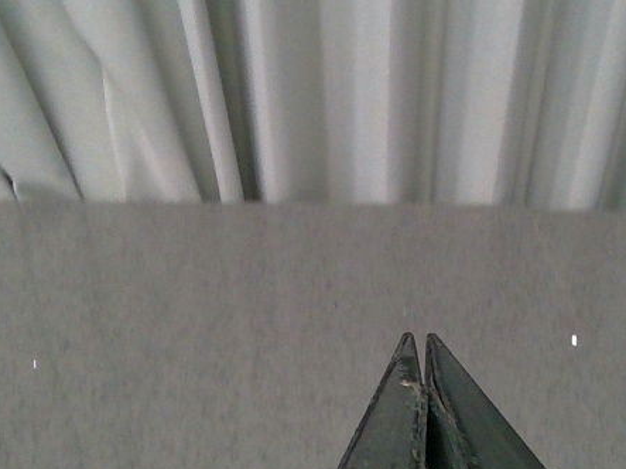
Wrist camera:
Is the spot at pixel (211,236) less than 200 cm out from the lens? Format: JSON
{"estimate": true}
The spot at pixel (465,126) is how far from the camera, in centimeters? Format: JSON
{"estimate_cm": 65.8}
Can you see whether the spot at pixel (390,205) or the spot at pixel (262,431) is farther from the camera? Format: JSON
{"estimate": "spot at pixel (390,205)"}
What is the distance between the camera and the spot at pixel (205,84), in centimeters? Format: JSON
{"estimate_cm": 63.2}
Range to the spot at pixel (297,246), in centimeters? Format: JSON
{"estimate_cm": 62.4}
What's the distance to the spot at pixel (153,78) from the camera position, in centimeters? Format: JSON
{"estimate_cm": 63.7}
